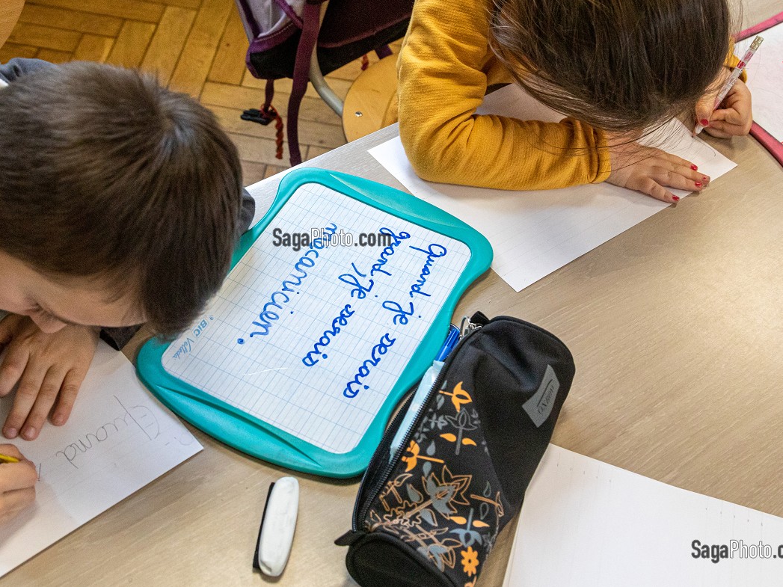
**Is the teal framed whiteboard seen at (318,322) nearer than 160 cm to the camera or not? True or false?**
true

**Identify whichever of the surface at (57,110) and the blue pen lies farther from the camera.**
the blue pen

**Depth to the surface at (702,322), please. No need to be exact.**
105 cm

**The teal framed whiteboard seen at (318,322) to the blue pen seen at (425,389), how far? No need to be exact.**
13 cm

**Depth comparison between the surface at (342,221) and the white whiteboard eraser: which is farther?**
the surface at (342,221)

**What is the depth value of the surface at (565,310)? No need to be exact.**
104 cm

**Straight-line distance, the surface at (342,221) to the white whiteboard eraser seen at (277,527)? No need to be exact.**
33 cm

